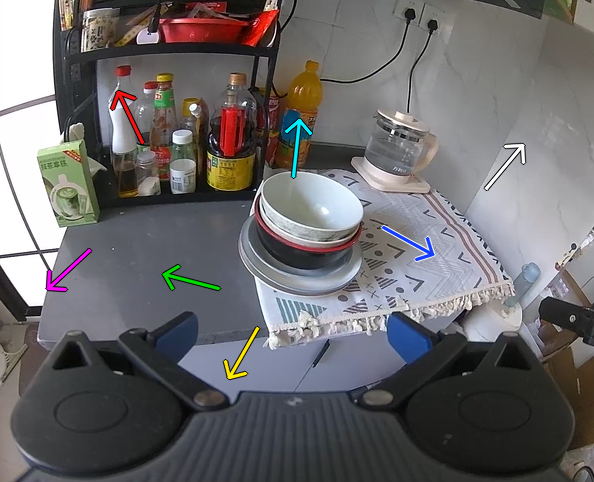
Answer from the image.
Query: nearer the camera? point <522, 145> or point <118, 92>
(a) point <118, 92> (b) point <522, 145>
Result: (a) point <118, 92>
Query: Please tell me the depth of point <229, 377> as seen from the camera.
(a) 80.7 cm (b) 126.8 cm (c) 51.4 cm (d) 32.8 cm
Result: (c) 51.4 cm
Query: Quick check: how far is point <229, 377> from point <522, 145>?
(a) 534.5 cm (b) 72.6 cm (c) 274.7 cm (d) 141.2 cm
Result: (d) 141.2 cm
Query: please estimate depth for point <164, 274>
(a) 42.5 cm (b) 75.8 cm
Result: (a) 42.5 cm
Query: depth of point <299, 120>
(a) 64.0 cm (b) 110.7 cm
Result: (a) 64.0 cm
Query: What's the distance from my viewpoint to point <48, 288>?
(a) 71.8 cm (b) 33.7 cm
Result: (b) 33.7 cm
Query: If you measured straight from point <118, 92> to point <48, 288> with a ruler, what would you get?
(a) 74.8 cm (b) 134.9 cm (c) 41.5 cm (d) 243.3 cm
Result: (c) 41.5 cm
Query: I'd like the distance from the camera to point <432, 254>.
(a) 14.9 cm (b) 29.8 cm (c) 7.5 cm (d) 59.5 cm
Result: (d) 59.5 cm
